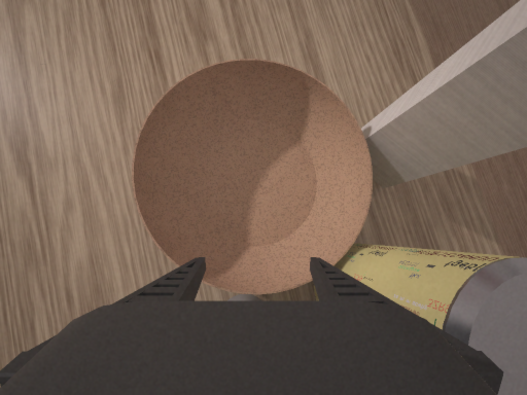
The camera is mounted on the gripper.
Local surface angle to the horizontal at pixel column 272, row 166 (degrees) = 0 degrees
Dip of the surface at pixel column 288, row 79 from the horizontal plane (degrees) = 78 degrees
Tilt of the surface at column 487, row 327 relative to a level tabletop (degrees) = 0 degrees
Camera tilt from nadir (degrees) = 11 degrees
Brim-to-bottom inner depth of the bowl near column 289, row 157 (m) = 0.04m
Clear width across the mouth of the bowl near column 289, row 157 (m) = 0.15m
